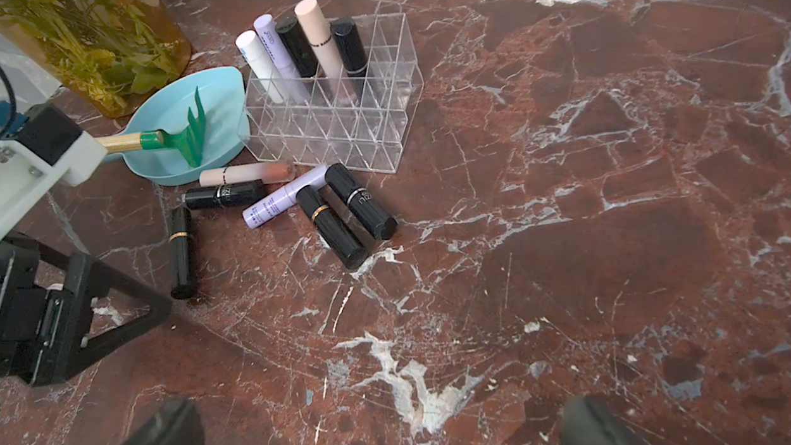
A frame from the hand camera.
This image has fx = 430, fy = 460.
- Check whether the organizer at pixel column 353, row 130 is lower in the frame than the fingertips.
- no
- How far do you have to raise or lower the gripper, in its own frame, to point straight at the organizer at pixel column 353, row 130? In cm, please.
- down: 5.1 cm
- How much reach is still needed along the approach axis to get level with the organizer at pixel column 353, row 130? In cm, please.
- about 29.2 cm
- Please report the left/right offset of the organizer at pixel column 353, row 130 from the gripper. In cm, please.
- left: 2.6 cm
